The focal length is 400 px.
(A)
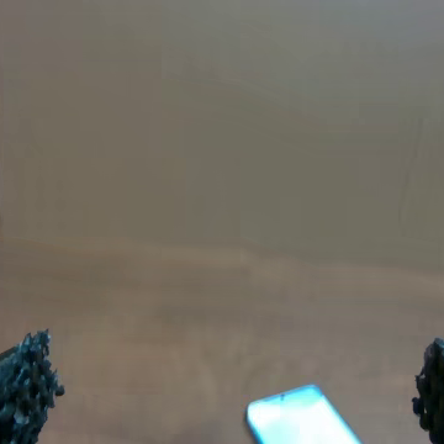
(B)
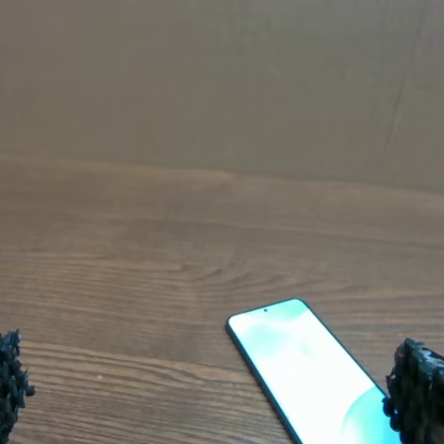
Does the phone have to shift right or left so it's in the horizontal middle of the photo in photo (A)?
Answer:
left
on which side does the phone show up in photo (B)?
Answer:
right
